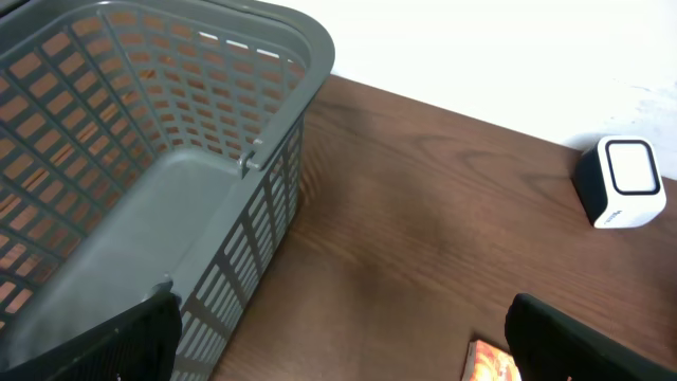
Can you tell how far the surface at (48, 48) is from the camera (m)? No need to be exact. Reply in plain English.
From the viewpoint of this photo, the surface at (48, 48) is 0.34 m away.

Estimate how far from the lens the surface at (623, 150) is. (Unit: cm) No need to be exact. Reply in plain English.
From the viewpoint of this photo, the surface at (623, 150) is 50 cm away.

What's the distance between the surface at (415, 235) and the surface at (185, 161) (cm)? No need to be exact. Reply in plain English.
The vector from the surface at (415, 235) to the surface at (185, 161) has a length of 37 cm.

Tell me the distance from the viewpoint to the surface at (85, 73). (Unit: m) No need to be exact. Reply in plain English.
The distance between the lens and the surface at (85, 73) is 0.37 m.

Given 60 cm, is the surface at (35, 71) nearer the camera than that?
Yes.

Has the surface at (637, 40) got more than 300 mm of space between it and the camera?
Yes.

